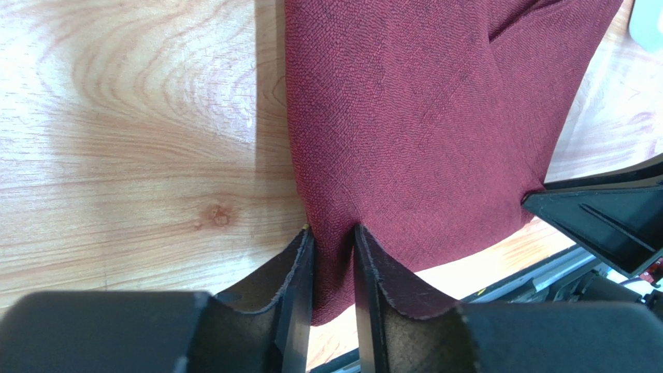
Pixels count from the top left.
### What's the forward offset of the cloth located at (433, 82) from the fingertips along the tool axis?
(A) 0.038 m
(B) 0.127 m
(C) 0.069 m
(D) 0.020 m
(C) 0.069 m

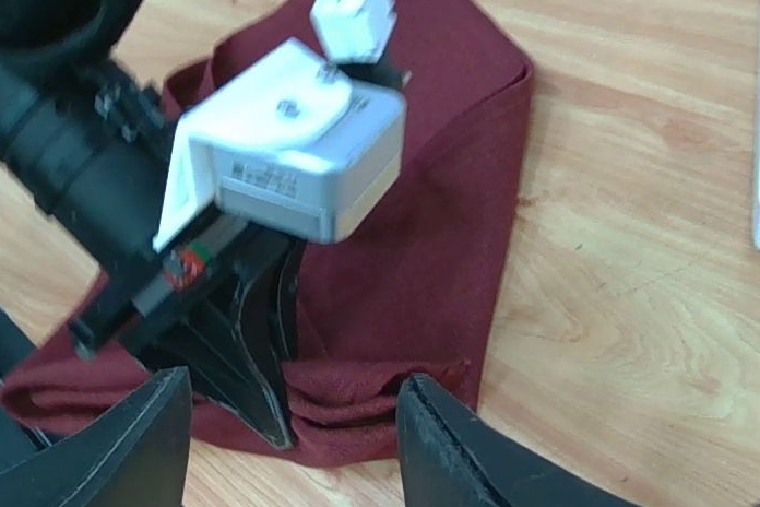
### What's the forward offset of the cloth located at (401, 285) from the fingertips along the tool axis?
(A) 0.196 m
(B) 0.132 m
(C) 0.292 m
(B) 0.132 m

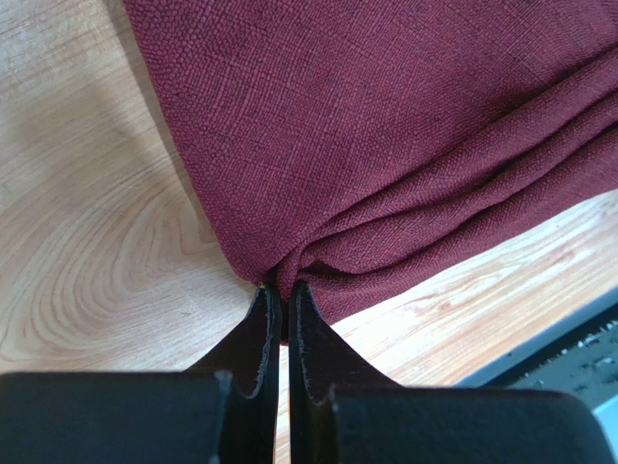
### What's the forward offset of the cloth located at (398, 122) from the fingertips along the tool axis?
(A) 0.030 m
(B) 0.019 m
(A) 0.030 m

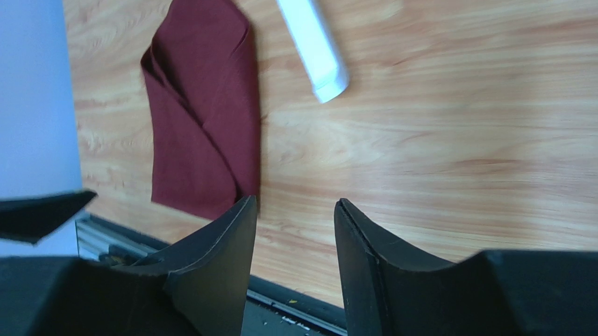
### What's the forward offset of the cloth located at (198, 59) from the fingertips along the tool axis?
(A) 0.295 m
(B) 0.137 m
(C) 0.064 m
(A) 0.295 m

